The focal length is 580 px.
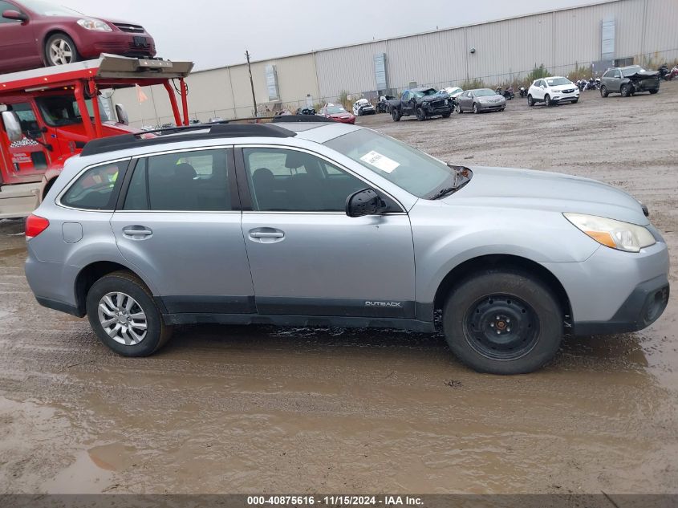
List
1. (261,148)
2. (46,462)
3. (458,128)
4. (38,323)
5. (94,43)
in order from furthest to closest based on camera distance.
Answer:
(458,128) → (94,43) → (38,323) → (261,148) → (46,462)

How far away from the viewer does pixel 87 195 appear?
16.0 ft

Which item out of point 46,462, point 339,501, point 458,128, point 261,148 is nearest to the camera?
point 339,501

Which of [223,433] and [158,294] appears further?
[158,294]

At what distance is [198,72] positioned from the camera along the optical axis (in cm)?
6544

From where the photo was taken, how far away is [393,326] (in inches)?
164

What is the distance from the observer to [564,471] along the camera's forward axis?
9.86ft

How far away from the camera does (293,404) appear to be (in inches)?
155

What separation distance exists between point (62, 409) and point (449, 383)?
110 inches

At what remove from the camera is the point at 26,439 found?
385cm

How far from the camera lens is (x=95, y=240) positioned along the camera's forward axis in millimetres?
4699

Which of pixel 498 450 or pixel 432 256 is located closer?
pixel 498 450

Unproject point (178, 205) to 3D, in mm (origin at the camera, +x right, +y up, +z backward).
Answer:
(-1267, 380, -4543)

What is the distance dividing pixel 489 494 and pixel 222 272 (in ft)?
8.14

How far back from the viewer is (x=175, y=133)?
4.88 meters

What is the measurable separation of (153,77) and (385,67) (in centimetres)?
5102

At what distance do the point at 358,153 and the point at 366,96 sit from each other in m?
57.2

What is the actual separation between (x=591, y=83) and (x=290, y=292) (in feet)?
150

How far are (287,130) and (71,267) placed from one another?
2153 mm

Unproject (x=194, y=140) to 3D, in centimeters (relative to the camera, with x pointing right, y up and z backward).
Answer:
(-115, 91, -459)

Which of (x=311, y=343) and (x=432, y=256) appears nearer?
(x=432, y=256)

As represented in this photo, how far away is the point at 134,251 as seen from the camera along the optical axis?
4602 mm

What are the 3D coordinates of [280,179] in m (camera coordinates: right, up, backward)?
(-0.44, 0.56, -4.35)
